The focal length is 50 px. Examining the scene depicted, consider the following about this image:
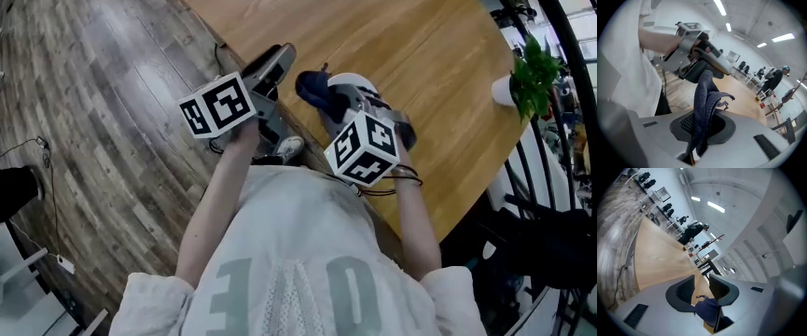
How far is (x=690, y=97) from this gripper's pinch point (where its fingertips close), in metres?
1.133

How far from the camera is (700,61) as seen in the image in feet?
0.419

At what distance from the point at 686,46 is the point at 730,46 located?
573.0 cm

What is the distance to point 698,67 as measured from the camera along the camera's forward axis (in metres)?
0.136

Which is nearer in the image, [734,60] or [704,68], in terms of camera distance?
[704,68]

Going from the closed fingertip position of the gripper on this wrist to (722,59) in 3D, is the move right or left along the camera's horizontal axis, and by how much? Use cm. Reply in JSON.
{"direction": "right", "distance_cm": 5.2}

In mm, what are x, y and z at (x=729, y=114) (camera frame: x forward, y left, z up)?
(66, -43, -51)

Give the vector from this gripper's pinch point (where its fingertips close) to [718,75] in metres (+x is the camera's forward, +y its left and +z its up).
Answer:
(0.038, -0.055, 0.077)

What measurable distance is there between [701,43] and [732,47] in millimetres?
5681

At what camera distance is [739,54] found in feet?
11.984

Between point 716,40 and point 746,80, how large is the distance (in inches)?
189.96

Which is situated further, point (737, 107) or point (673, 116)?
point (737, 107)

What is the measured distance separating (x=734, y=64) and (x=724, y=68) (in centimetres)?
570.8

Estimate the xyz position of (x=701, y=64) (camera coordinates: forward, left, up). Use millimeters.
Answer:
(132, 4, 53)

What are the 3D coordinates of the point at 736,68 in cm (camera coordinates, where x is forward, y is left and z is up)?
(447.5, -356.5, 150.0)

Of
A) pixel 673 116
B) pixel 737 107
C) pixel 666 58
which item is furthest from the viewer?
pixel 737 107

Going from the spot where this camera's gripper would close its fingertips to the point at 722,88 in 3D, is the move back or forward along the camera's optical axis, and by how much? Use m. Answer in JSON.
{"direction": "forward", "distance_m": 0.274}

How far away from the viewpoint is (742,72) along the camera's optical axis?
165.25 inches

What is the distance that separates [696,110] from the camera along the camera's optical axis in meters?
0.074

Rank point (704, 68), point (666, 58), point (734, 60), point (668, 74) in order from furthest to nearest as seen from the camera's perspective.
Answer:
point (734, 60) → point (668, 74) → point (704, 68) → point (666, 58)

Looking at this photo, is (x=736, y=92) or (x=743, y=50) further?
(x=743, y=50)

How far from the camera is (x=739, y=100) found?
13.02 inches

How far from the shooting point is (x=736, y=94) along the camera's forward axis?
0.381 meters

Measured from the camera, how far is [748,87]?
265.2cm

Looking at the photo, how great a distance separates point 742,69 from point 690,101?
5.521 metres

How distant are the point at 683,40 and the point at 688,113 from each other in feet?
0.430

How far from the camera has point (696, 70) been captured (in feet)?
0.450
